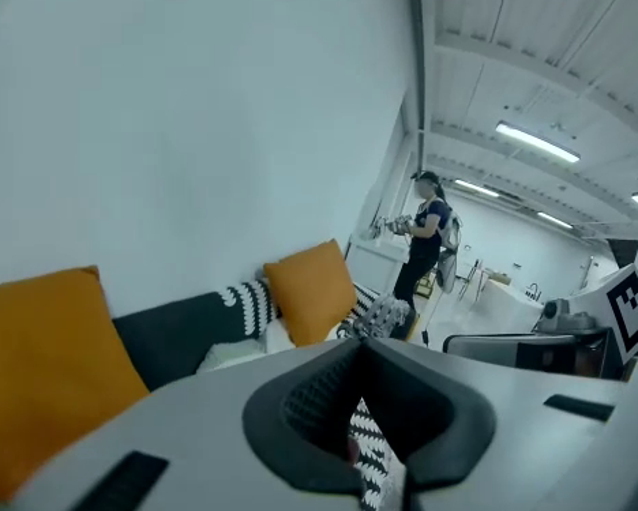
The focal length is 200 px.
For the spot at pixel column 374, row 260 and the spot at pixel column 447, row 168, whose distance to the camera is larger?
a) the spot at pixel column 447, row 168 b) the spot at pixel column 374, row 260
Answer:
a)
Quick one: depth of the spot at pixel column 513, row 244?
a) 13ft b) 6ft
Answer:
a)
Which of these two is further from the camera: the spot at pixel column 412, row 254, the spot at pixel column 296, row 207?
a) the spot at pixel column 296, row 207 b) the spot at pixel column 412, row 254
Answer:
b)
What's the z-distance of the spot at pixel column 536, row 123 from the camera?
a) 2ft b) 9ft c) 5ft
Answer:
c)
Find the distance between the spot at pixel column 356, row 179 and the camera.
a) 5ft b) 8ft
Answer:
a)
